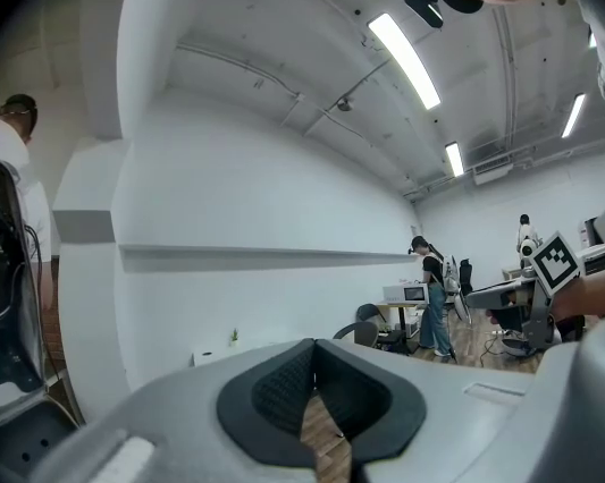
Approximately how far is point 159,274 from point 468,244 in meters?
5.838

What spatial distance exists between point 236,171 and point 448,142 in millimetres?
3897

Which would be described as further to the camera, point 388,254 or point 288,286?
point 388,254

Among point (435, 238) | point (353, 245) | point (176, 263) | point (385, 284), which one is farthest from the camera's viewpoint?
point (435, 238)

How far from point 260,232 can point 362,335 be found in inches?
58.17

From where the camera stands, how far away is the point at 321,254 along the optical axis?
1.959m

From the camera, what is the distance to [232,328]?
1.183 meters

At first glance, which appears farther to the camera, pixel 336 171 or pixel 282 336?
pixel 336 171

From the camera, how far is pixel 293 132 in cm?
207.3

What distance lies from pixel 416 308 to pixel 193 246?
383.1cm

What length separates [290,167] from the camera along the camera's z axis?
1836mm

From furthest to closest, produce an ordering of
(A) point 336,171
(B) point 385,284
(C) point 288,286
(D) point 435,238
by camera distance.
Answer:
(D) point 435,238
(B) point 385,284
(A) point 336,171
(C) point 288,286

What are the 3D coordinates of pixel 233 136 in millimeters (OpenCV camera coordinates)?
(-678, -1026, 1504)

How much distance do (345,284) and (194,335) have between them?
5.548 ft

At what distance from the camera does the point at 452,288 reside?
60.84 inches

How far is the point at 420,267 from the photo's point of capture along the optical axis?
4019 millimetres

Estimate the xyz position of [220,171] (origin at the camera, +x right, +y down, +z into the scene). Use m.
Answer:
(-0.681, -0.587, 1.335)

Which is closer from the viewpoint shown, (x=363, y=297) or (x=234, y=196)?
(x=234, y=196)

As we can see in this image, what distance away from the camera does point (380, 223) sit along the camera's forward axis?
276.4 centimetres

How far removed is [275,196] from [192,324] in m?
1.268

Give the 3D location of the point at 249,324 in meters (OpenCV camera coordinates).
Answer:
(-0.441, 0.668, 1.268)

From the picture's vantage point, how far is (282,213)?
158.9 cm

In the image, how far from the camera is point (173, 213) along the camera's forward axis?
3.397 feet
